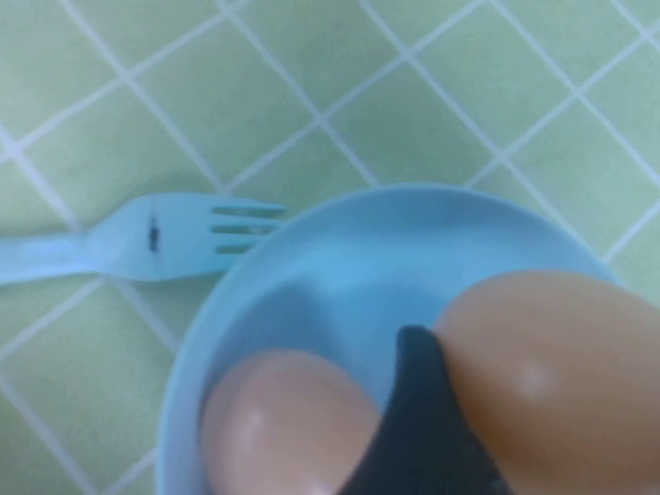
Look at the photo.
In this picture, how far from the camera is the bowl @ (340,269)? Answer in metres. 0.199 m.
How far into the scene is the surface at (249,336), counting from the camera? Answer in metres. 0.185 m.
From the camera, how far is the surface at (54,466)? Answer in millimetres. 180 mm.
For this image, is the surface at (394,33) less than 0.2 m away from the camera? No.
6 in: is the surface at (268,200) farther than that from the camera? Yes.
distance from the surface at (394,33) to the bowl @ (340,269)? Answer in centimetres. 9.8 cm.
